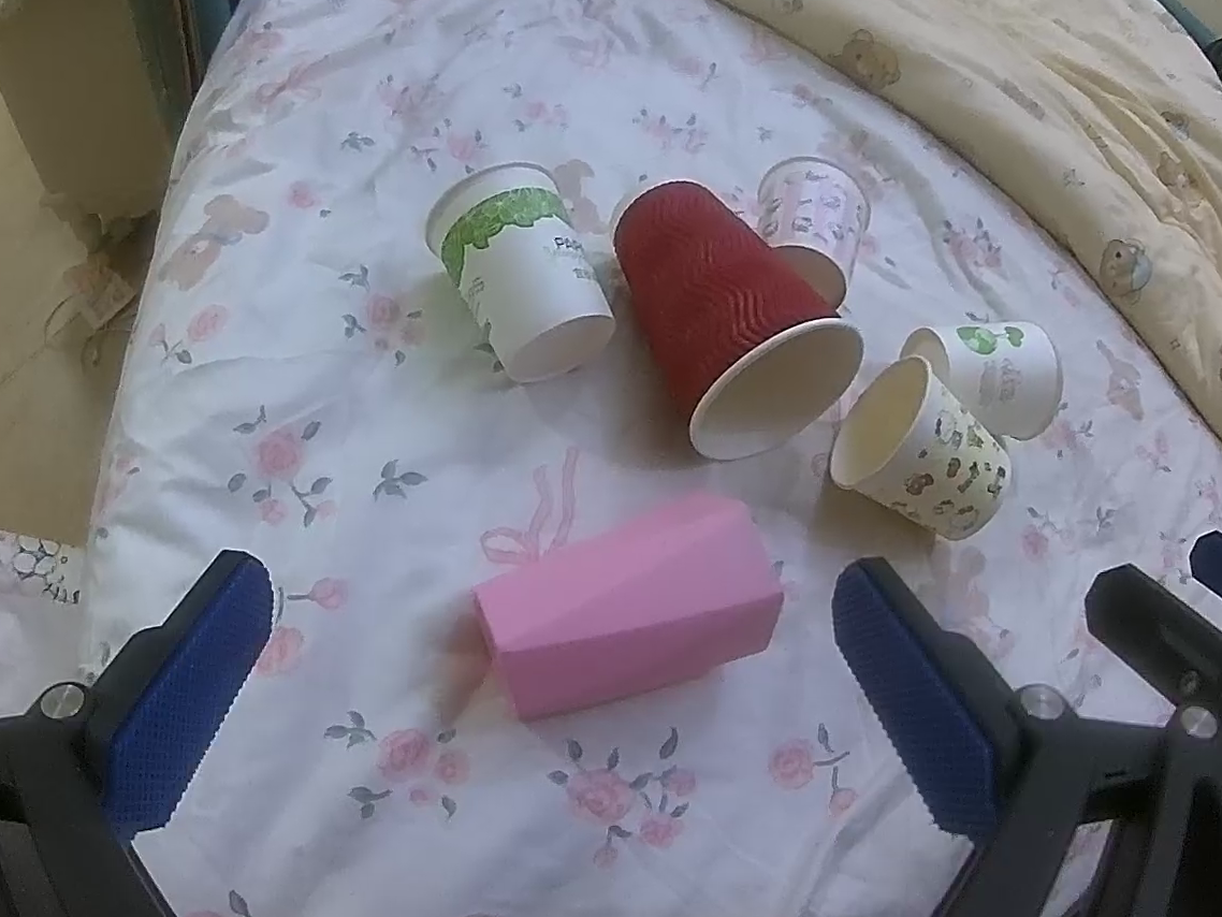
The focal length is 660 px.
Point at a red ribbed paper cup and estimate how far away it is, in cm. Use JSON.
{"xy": [746, 343], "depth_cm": 24.4}
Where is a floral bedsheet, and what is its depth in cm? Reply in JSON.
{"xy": [663, 871], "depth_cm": 18.3}
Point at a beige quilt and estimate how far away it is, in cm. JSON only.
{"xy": [1050, 71], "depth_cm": 51.7}
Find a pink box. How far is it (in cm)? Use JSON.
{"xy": [674, 594], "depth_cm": 20.0}
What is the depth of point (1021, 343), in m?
0.29
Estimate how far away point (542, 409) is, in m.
0.29
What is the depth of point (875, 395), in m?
0.29
